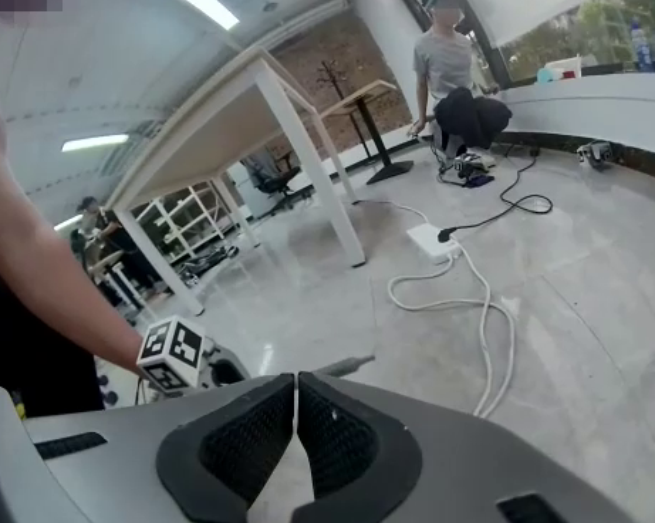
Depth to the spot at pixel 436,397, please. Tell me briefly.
Approximately 29.9 centimeters.
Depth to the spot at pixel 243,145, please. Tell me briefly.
Approximately 107.7 centimeters.
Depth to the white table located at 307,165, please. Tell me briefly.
Approximately 59.5 centimeters.
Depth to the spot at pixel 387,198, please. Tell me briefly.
Approximately 129.1 centimeters.
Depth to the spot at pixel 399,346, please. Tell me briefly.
Approximately 41.8 centimeters.
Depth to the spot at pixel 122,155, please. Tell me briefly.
Approximately 277.4 centimeters.
